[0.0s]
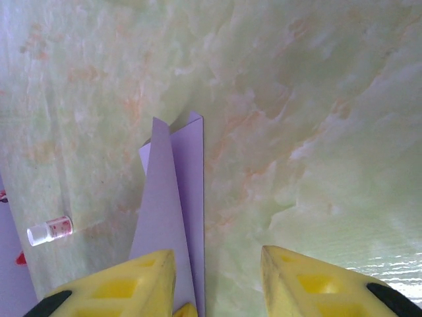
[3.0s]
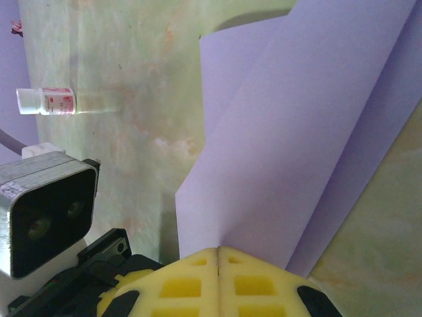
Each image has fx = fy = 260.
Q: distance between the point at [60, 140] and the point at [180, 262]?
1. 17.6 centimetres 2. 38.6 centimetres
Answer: 2
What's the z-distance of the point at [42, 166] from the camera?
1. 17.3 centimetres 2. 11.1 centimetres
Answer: 2
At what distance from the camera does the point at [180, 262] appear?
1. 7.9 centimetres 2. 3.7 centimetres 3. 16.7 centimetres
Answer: 1
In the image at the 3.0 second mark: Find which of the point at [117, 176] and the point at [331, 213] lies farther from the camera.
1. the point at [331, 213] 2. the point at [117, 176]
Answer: 2
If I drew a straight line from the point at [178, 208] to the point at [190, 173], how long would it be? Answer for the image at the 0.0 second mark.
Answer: 2.9 centimetres
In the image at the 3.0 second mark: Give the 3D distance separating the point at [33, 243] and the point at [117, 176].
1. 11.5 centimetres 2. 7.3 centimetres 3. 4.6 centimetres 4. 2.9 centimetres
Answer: 1
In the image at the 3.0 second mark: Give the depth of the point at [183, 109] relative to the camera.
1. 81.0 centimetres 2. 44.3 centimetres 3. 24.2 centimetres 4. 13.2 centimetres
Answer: 4
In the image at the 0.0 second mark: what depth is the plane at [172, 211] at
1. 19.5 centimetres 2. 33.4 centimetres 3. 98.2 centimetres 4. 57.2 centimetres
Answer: 1
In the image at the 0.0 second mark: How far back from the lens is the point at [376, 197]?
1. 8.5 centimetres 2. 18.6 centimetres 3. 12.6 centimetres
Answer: 3
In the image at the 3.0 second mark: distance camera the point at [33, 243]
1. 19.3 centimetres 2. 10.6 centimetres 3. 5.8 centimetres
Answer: 2
